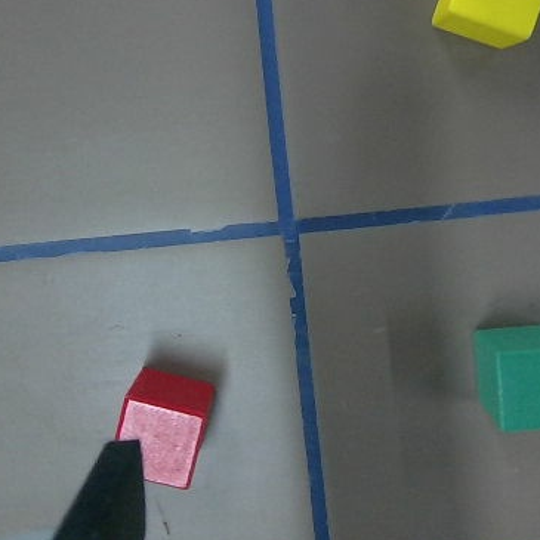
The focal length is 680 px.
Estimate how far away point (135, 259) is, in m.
0.411
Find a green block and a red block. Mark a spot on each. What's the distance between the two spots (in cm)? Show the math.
Green block: pixel (528, 364), depth ≈ 39.0 cm
Red block: pixel (166, 409), depth ≈ 39.1 cm
Difference in the image plane ≈ 20.8 cm
Depth difference = 39.1 - 39.0 = 0.1 cm
Straight-line distance = sqrt(difference in the image plane^2 + depth difference^2) = sqrt(20.8^2 + 0.1^2) = 20.8 cm
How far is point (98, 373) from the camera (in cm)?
42.1
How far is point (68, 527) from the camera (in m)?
0.112
